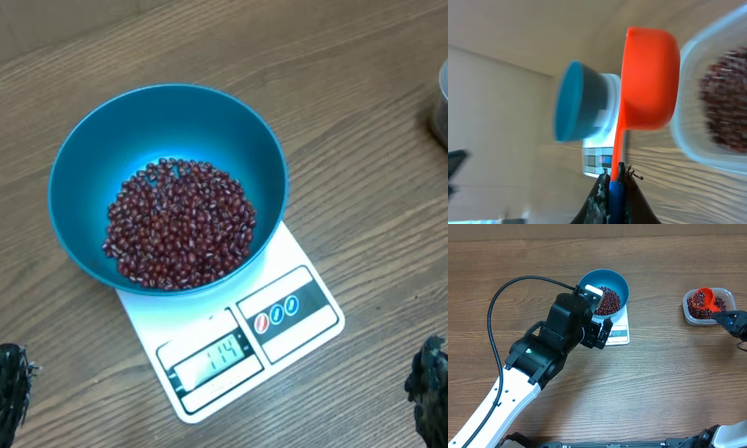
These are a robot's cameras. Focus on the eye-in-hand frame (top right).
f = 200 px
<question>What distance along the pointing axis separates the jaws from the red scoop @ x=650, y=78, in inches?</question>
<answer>1.0 in</answer>
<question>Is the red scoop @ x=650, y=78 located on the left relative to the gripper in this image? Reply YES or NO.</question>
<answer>NO</answer>
